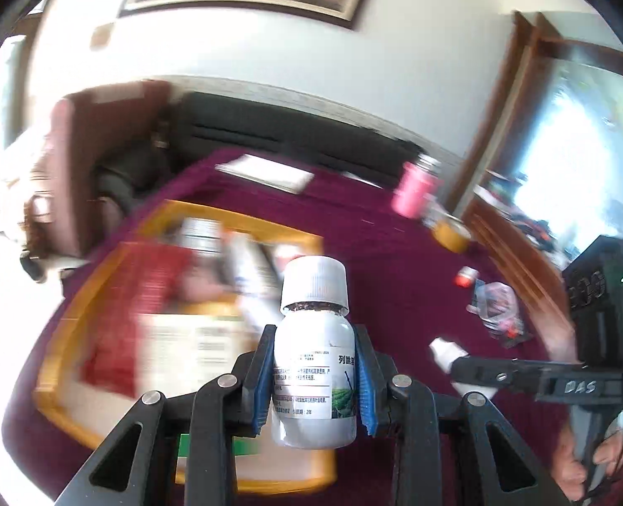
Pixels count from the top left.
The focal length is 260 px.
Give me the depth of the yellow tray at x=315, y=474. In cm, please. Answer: Looks like 14.0cm.
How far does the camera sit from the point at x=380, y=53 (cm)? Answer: Depth: 128.2cm.
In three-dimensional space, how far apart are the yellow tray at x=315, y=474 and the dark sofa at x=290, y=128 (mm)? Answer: Estimated: 1566mm.
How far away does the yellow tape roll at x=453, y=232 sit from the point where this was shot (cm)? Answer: 58.8cm.
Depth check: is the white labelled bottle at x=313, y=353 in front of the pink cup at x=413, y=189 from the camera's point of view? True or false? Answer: True
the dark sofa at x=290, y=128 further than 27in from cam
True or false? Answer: True
